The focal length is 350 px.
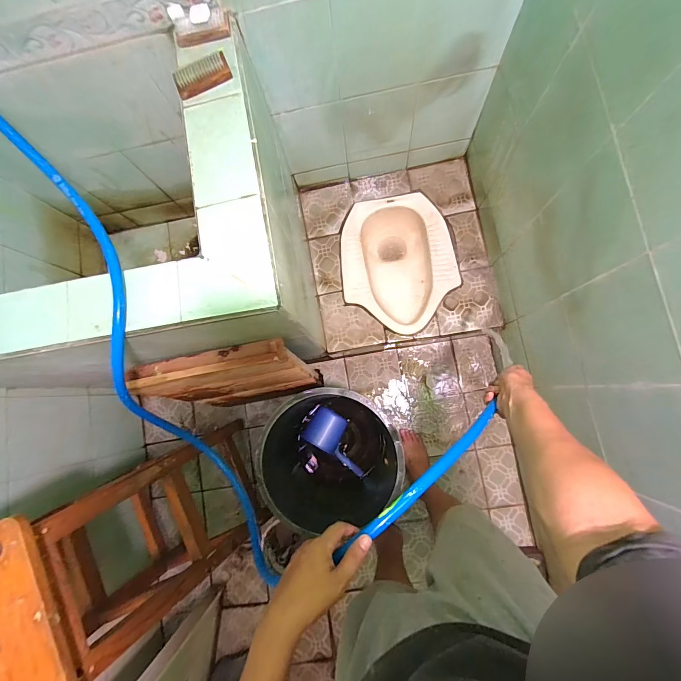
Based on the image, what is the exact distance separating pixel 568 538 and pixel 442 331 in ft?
2.80

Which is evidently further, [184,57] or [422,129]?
[422,129]

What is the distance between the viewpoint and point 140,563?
1.22 metres

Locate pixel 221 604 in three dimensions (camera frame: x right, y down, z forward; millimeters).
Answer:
(-452, 1001, 1307)

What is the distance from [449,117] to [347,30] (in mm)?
449

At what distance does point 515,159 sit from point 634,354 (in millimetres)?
593

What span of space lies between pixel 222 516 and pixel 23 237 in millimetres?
1175

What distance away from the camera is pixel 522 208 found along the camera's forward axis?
3.015ft

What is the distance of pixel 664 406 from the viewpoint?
55.6 centimetres

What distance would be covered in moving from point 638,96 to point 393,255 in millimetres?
830

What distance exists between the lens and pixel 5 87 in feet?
2.53

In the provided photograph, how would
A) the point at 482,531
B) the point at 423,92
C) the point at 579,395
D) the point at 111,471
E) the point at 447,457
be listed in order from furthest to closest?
the point at 111,471, the point at 423,92, the point at 579,395, the point at 482,531, the point at 447,457

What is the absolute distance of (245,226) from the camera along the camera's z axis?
0.59 m

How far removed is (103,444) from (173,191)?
0.89 m

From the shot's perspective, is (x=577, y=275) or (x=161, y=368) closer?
(x=577, y=275)

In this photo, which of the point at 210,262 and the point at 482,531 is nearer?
the point at 210,262

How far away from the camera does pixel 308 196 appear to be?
50.60 inches

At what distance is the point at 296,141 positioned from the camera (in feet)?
3.41

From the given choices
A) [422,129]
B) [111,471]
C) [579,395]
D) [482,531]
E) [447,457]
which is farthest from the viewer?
[111,471]

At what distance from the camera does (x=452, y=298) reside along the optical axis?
1171mm

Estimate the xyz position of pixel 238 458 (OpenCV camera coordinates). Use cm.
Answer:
(-35.5, 41.0, 120.2)

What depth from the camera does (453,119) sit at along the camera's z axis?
1079 mm

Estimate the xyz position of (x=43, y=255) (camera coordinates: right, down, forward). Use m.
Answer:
(-0.962, -0.275, 1.120)
